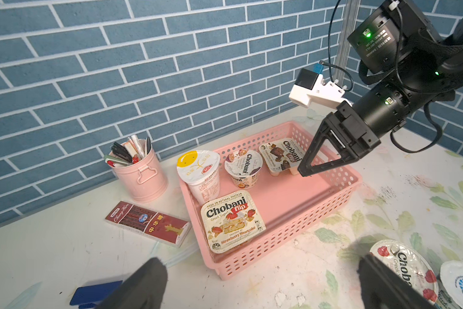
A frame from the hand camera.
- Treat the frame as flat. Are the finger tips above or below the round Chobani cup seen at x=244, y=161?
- below
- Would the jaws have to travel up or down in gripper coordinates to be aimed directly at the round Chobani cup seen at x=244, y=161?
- down
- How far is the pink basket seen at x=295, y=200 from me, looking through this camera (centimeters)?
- 47.8 centimeters
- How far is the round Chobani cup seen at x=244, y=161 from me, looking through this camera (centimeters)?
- 50.6 centimeters
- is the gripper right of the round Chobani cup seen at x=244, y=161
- yes
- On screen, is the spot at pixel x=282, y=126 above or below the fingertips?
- above
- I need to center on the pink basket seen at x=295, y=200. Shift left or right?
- right
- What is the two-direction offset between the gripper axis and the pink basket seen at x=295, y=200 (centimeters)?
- right: 8.0 centimeters, then down: 24.1 centimeters
